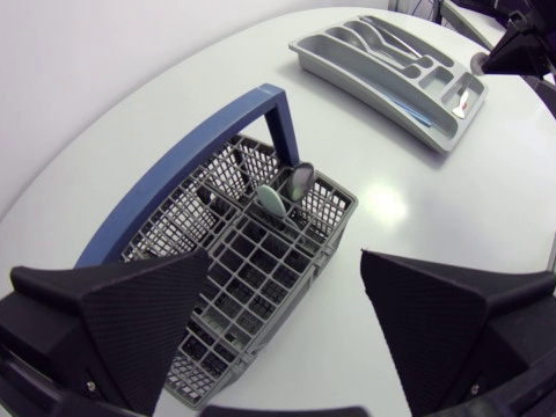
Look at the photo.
Could you check if the blue handle at pixel [192, 162] is closer to the camera than 20 cm?
(A) Yes
(B) No
-> (A)
Measure how far the pale green utensil at pixel [270, 199] and the basket at pixel [260, 272] are from each other.
(A) 3.1 cm
(B) 5.6 cm
(C) 1.7 cm
(D) 10.1 cm
-> (B)
For this image, determine the depth of pixel [416, 348].
(A) 6.3 cm
(B) 10.2 cm
(C) 16.5 cm
-> (A)
is the basket at pixel [260, 272] behind pixel [109, 154] depth-wise
(A) No
(B) Yes
-> (A)
Which one is more distant from the lens: the pale green utensil at pixel [270, 199] or pixel [314, 21]?
(A) pixel [314, 21]
(B) the pale green utensil at pixel [270, 199]
-> (A)
Depth to pixel [382, 381], please.
(A) 23.5 cm
(B) 11.9 cm
-> (A)
How far from the camera would you say pixel [206, 265] is?
(A) 10.8 cm
(B) 17.8 cm
(C) 4.0 cm
(D) 6.6 cm
-> (A)
Next: depth of pixel [345, 260] minus depth of pixel [250, 148].
(A) 8.7 cm
(B) 14.3 cm
(C) 5.3 cm
(D) 3.2 cm
-> (C)
